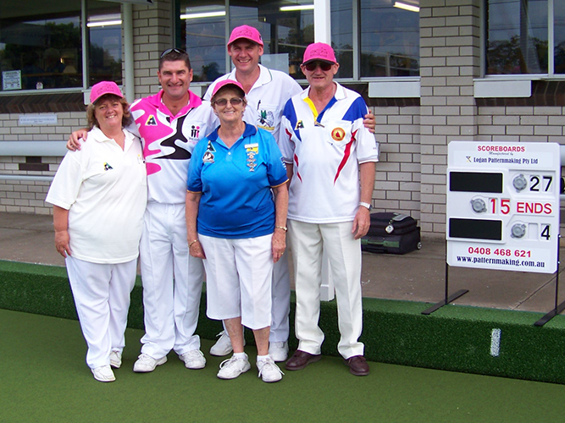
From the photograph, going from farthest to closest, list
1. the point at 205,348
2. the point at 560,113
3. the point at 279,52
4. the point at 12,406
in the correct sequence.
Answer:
the point at 279,52, the point at 560,113, the point at 205,348, the point at 12,406

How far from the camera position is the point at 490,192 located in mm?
4672

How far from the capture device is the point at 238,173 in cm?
411

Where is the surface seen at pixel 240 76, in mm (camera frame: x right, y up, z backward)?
(-247, 803, -4454)

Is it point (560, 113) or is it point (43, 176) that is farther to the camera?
point (43, 176)

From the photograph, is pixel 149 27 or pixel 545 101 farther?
pixel 149 27

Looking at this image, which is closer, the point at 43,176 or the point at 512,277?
the point at 512,277

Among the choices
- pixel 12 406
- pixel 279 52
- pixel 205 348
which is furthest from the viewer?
pixel 279 52

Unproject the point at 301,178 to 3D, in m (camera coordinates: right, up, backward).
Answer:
(0.11, 0.19, -4.32)

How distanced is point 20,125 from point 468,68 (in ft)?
18.7

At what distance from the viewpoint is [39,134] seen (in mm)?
9472

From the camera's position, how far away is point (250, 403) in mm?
4033

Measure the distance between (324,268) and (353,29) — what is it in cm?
353

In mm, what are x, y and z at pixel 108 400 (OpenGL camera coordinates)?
(-965, -1047, -4137)

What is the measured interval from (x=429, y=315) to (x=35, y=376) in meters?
2.43

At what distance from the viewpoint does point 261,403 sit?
404 centimetres

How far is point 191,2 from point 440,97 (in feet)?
10.5

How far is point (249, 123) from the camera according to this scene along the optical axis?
4.39 meters

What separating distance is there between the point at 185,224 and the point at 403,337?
1492 mm

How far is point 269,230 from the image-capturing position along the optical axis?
427 cm

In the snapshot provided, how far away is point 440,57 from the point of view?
7.12m

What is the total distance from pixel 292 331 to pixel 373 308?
605 mm

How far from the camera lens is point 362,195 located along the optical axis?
429 centimetres
